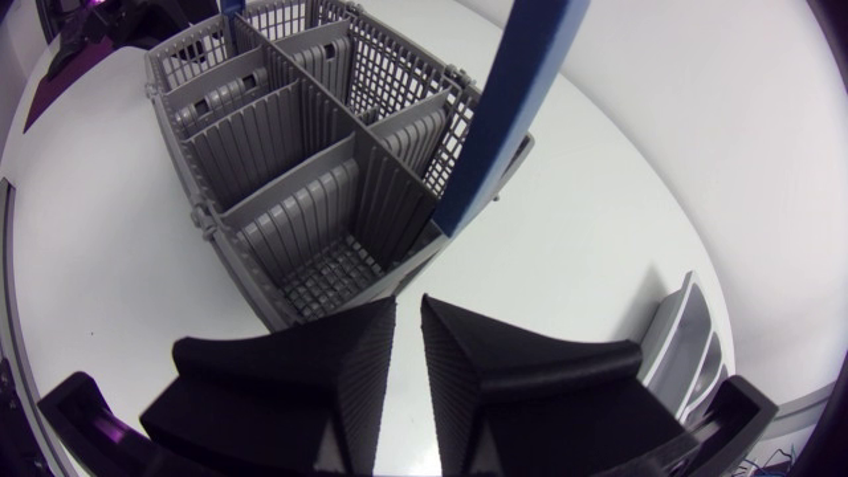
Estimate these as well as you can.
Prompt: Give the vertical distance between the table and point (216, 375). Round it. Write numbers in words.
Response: sixteen centimetres

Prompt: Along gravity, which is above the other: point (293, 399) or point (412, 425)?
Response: point (293, 399)

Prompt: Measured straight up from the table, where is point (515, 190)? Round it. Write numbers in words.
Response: zero centimetres

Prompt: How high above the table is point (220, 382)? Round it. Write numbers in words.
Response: sixteen centimetres

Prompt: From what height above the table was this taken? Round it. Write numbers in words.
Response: twenty-one centimetres

